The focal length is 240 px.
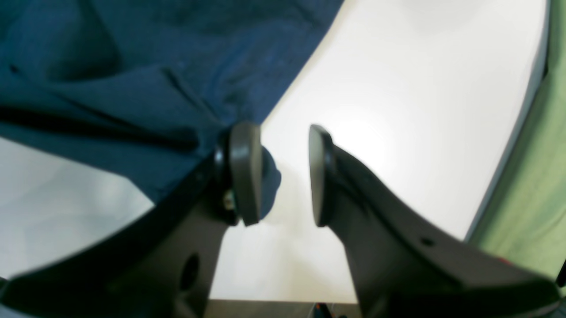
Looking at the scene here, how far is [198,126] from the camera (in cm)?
13.0

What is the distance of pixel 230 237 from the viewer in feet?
0.544

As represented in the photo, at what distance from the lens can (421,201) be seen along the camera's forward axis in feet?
0.642

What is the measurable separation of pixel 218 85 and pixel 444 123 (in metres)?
0.166

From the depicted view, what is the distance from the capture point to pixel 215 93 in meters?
0.139

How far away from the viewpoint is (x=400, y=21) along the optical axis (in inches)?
6.14

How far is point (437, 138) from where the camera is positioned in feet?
0.605

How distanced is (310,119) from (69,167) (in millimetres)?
142

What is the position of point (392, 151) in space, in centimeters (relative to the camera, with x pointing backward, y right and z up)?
(-17.8, 8.0, 0.6)

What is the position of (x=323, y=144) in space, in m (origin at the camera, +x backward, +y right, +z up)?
(-0.088, 0.014, 0.006)

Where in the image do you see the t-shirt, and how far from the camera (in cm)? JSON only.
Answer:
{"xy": [133, 80], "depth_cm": 12.3}

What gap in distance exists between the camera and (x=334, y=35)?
0.488 ft

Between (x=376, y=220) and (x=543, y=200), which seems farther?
(x=543, y=200)

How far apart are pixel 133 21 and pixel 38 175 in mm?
99

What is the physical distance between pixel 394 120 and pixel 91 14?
18.7 centimetres

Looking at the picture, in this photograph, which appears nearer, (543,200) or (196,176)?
(196,176)

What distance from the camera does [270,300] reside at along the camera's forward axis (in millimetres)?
187

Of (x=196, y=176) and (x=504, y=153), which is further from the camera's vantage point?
(x=504, y=153)
